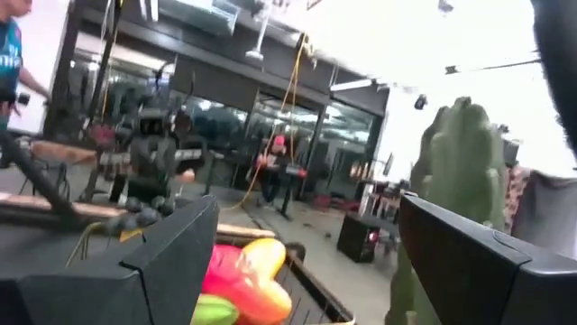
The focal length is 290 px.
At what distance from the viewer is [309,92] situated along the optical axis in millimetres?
4506

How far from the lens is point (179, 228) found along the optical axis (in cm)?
7.8

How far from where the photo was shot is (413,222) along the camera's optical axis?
0.311 feet

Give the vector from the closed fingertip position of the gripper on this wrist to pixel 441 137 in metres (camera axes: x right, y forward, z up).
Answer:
(0.110, 0.120, 0.037)

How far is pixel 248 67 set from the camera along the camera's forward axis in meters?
4.18

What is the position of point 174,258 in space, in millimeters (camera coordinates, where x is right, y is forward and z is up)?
(-28, 73, -24)

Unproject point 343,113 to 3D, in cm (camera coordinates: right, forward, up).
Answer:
(89.8, 469.1, 76.3)

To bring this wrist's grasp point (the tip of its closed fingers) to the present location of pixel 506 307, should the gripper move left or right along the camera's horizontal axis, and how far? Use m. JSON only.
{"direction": "right", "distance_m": 0.036}

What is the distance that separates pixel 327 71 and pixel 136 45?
2.72 meters

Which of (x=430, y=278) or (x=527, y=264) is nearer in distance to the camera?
(x=527, y=264)

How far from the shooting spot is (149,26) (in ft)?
12.24

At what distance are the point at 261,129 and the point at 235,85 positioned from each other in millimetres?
714

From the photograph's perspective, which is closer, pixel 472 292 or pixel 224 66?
pixel 472 292

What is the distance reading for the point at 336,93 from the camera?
4656mm

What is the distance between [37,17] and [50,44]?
0.27 m

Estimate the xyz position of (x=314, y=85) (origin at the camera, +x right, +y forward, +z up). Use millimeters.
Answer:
(426, 4553, 1173)

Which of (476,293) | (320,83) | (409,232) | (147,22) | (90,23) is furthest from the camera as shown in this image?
(320,83)

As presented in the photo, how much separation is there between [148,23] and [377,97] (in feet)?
11.62

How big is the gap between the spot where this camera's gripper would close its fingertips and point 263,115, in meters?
4.22

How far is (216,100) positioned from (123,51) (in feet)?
4.17

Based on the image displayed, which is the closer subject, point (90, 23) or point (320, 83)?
point (90, 23)

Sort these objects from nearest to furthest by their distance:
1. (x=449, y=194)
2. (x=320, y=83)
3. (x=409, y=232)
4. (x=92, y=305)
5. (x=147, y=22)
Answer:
(x=92, y=305), (x=409, y=232), (x=449, y=194), (x=147, y=22), (x=320, y=83)

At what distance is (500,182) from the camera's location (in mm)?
205

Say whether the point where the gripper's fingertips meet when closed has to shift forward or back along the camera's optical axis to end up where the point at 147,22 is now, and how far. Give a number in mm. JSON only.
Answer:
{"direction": "forward", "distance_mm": 3612}

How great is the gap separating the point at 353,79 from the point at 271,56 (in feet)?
4.61

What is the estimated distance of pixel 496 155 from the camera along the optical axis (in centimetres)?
21.0

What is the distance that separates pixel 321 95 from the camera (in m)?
4.57
